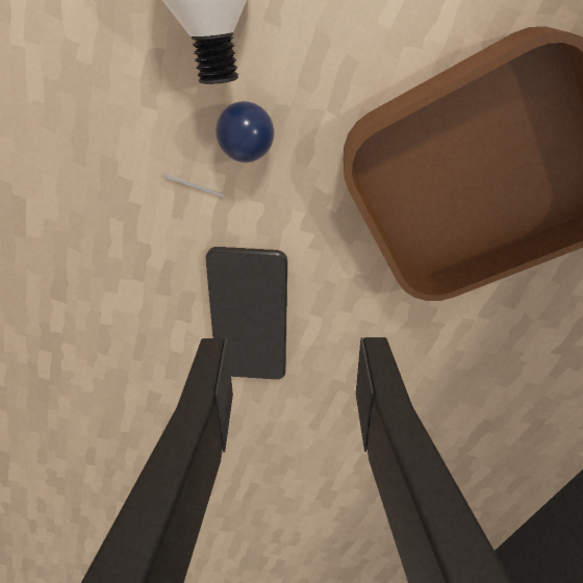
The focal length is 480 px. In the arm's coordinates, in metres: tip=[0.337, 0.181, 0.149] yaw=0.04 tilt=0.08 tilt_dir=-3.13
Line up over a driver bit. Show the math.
Driver bit: at (194, 185)
Spot straight below the gripper: (318, 139)
Error right in the picture ~ -0.094 m
Error up in the picture ~ -0.035 m
Picture right, in the arm's axes = (cos(yaw), sin(yaw)) = (cos(0.04), sin(0.04)) = (0.999, 0.040)
Picture up, in the arm's axes = (-sin(yaw), cos(yaw)) = (-0.040, 0.999)
Move = error right * picture right + error up * picture up = -0.094 * (0.999, 0.040) + (-0.035) * (-0.040, 0.999) = (-0.093, -0.039) m
New position = tip + move = (0.337, 0.181) + (-0.093, -0.039) = (0.244, 0.142) m
Distance to move = sqrt((-0.093)**2 + (-0.039)**2) = 0.101 m
Lined up to begin with (within 0.02 m)? 0.101 >= 0.02, so no
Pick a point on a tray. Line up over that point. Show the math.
Tray: at (476, 167)
Spot straight below the gripper: (318, 139)
Error right in the picture ~ 0.114 m
Error up in the picture ~ -0.019 m
Picture right, in the arm's axes = (cos(yaw), sin(yaw)) = (cos(0.04), sin(0.04)) = (0.999, 0.040)
Picture up, in the arm's axes = (-sin(yaw), cos(yaw)) = (-0.040, 0.999)
Move = error right * picture right + error up * picture up = 0.114 * (0.999, 0.040) + (-0.019) * (-0.040, 0.999) = (0.115, -0.014) m
New position = tip + move = (0.337, 0.181) + (0.115, -0.014) = (0.452, 0.167) m
Distance to move = sqrt(0.115**2 + (-0.014)**2) = 0.116 m
Lined up to begin with (within 0.02 m)? 0.116 >= 0.02, so no
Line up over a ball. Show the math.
Ball: at (245, 131)
Spot straight below the gripper: (318, 139)
Error right in the picture ~ -0.045 m
Error up in the picture ~ 0.015 m
Picture right, in the arm's axes = (cos(yaw), sin(yaw)) = (cos(0.04), sin(0.04)) = (0.999, 0.040)
Picture up, in the arm's axes = (-sin(yaw), cos(yaw)) = (-0.040, 0.999)
Move = error right * picture right + error up * picture up = -0.045 * (0.999, 0.040) + 0.015 * (-0.040, 0.999) = (-0.046, 0.013) m
New position = tip + move = (0.337, 0.181) + (-0.046, 0.013) = (0.291, 0.194) m
Distance to move = sqrt((-0.046)**2 + 0.013**2) = 0.048 m
Lined up to begin with (within 0.02 m)? 0.048 >= 0.02, so no
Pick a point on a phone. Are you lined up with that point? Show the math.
Phone: at (250, 308)
Spot straight below the gripper: (318, 139)
Error right in the picture ~ -0.057 m
Error up in the picture ~ -0.146 m
Picture right, in the arm's axes = (cos(yaw), sin(yaw)) = (cos(0.04), sin(0.04)) = (0.999, 0.040)
Picture up, in the arm's axes = (-sin(yaw), cos(yaw)) = (-0.040, 0.999)
Move = error right * picture right + error up * picture up = -0.057 * (0.999, 0.040) + (-0.146) * (-0.040, 0.999) = (-0.051, -0.148) m
New position = tip + move = (0.337, 0.181) + (-0.051, -0.148) = (0.286, 0.033) m
Distance to move = sqrt((-0.051)**2 + (-0.148)**2) = 0.157 m
Lined up (within 0.02 m)? 0.157 >= 0.02, so no
